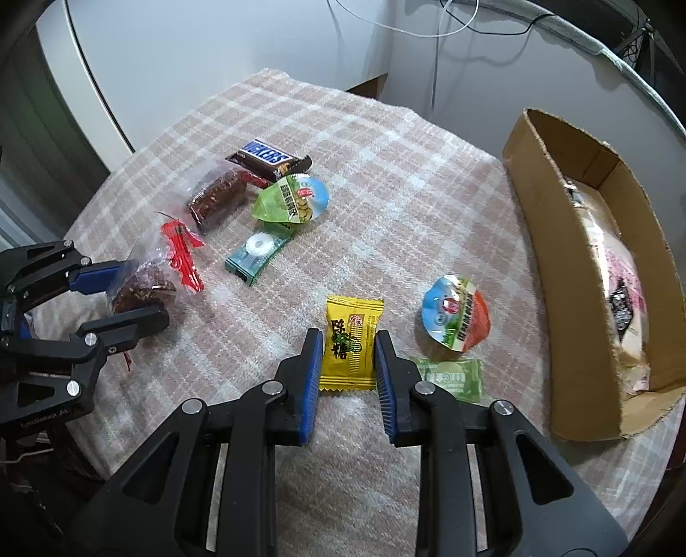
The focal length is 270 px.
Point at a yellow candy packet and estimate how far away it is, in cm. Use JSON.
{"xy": [353, 318], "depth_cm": 12.7}
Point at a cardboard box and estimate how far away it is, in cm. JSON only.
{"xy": [544, 149], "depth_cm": 12.6}
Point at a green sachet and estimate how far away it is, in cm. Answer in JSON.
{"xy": [461, 378], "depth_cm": 12.2}
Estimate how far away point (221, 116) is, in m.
0.238
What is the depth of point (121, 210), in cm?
18.2
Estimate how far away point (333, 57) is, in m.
0.388
